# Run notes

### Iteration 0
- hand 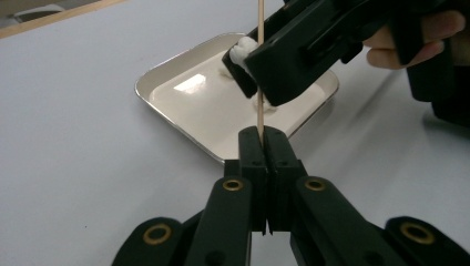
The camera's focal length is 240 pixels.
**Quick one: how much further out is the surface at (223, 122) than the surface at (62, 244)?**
The surface at (223, 122) sits 65mm further back.


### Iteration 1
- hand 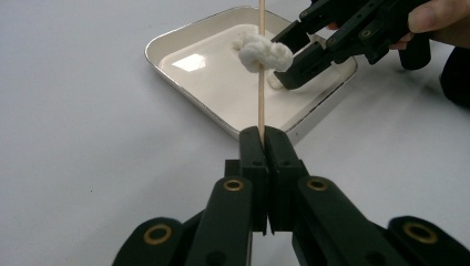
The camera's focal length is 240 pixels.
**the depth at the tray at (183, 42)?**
About 237mm.

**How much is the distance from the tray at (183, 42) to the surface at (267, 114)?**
~117mm

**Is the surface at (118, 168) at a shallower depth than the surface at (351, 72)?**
yes

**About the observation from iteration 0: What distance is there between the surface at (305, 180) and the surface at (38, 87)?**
roughly 296mm

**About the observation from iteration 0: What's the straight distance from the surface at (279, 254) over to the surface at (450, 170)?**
They're about 146mm apart.

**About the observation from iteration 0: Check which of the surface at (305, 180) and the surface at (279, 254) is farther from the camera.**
The surface at (279, 254) is further.

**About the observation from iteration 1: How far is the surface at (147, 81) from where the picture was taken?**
210mm, roughly.

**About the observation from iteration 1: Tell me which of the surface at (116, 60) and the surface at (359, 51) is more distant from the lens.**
I think the surface at (116, 60).

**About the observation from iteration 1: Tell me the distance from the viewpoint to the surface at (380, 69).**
Approximately 245mm.

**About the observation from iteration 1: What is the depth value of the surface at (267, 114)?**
Close to 191mm.

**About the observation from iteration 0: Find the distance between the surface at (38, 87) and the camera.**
It's roughly 251mm from the lens.

